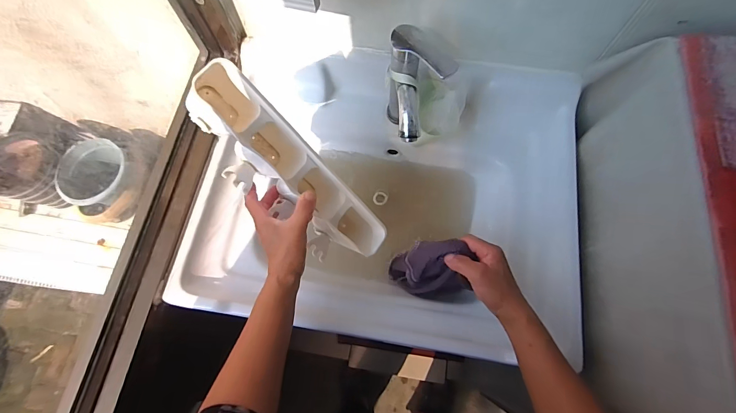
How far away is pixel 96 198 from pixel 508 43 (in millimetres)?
1136

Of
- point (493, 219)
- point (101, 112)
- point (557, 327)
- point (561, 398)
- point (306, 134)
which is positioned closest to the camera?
point (561, 398)

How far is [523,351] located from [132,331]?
513 mm

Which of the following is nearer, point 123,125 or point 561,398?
point 561,398

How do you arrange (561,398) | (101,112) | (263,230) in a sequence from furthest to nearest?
(101,112)
(263,230)
(561,398)

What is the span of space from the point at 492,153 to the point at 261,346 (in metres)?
0.497

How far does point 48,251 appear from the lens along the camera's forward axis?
1403mm

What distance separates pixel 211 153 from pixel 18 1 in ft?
1.771

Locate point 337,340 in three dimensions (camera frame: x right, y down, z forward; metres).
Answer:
(-0.100, 0.443, 1.159)

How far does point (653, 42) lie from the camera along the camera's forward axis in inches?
18.68

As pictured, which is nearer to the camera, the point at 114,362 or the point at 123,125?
the point at 114,362

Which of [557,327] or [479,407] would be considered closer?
[557,327]

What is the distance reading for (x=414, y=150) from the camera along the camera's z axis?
2.201ft

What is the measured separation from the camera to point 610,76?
55.3cm

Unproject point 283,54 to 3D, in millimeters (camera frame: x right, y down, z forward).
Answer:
(-160, -291, 667)

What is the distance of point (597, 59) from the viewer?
563mm

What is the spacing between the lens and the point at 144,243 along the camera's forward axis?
52.1cm

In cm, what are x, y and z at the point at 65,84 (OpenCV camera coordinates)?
(-81.6, -32.8, 94.3)

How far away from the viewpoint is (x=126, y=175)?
1.044 m

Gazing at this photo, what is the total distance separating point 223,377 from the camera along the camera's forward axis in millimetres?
368

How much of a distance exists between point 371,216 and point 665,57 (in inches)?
17.09

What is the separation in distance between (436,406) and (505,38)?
1.103 meters

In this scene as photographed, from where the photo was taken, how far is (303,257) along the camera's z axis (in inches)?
17.15
